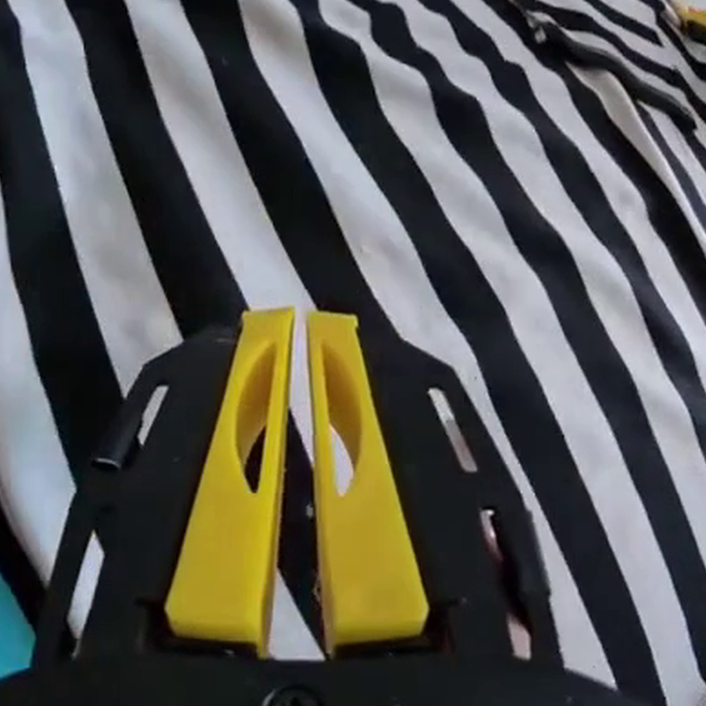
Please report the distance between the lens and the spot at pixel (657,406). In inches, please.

~15.0 in

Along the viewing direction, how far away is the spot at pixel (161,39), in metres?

~0.305 m

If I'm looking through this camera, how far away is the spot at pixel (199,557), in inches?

~2.7 in

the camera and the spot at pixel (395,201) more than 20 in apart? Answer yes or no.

no

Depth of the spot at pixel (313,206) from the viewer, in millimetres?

~330 mm

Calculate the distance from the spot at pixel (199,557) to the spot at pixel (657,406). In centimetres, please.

~41.5 cm

